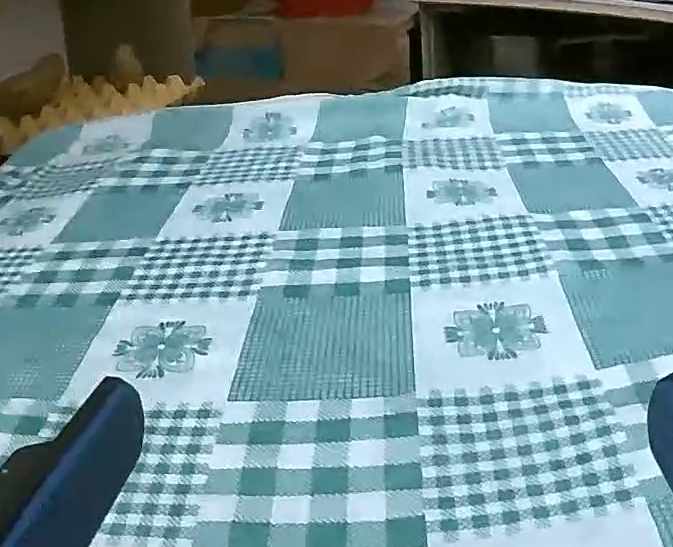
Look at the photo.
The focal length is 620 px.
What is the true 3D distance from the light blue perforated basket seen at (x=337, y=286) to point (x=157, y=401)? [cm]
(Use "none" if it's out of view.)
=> none
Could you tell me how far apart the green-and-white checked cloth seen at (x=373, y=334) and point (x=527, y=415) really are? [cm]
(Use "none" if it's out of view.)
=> Between the green-and-white checked cloth seen at (x=373, y=334) and point (x=527, y=415), the distance is 8.4cm.
